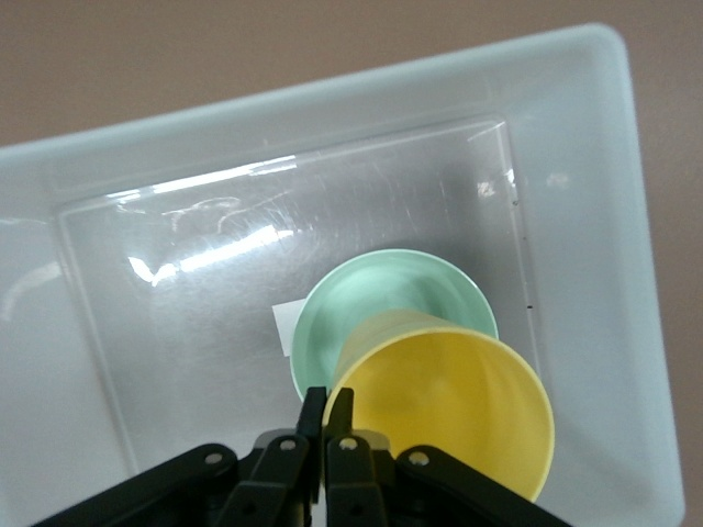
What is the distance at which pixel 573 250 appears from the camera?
0.242m

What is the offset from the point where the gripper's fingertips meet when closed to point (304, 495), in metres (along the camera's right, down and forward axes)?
(-0.003, -0.001, -0.050)

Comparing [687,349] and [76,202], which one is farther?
[687,349]

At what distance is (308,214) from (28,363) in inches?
6.88

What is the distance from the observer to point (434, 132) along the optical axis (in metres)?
0.275

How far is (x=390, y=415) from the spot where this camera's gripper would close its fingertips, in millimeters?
65

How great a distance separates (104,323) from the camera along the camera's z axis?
27.5 centimetres

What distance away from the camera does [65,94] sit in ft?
0.855

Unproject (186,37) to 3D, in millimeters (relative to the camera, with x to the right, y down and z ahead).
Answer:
(-105, -143, 261)

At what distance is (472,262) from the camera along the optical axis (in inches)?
11.25

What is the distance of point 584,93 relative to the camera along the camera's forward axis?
0.200 m

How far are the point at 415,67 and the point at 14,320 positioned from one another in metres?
0.236

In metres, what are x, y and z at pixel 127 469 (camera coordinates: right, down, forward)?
(-0.153, 0.135, 0.284)

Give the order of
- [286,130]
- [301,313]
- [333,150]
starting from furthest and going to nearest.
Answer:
[333,150] → [301,313] → [286,130]

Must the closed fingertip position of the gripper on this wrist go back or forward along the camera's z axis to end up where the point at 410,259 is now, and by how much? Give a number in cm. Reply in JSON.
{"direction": "forward", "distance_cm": 9.8}

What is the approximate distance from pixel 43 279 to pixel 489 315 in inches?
10.25

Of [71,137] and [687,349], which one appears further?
[687,349]

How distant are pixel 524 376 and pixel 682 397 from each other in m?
0.236

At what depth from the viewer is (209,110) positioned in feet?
0.562

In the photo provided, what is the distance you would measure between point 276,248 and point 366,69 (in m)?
0.128

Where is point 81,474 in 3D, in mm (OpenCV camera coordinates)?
(-159, 121, 246)

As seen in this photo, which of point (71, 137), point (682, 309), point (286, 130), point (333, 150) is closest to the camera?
point (71, 137)

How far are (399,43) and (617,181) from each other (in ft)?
0.518

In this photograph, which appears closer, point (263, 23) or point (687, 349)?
point (263, 23)

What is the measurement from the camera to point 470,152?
277mm

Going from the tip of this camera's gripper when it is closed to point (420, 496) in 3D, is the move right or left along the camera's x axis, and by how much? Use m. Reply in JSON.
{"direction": "right", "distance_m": 0.026}

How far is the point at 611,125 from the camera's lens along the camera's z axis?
18.9 cm
